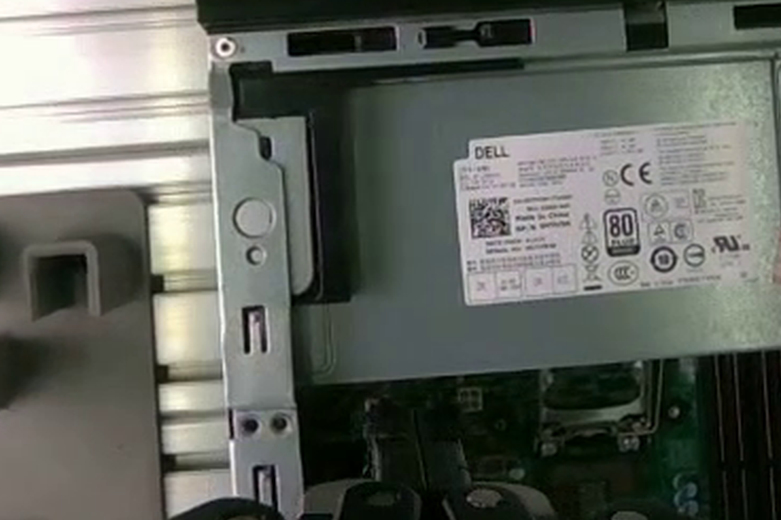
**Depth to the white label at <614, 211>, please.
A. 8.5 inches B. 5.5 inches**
A

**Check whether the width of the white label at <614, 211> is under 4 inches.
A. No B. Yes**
B

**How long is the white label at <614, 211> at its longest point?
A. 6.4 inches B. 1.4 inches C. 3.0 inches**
C

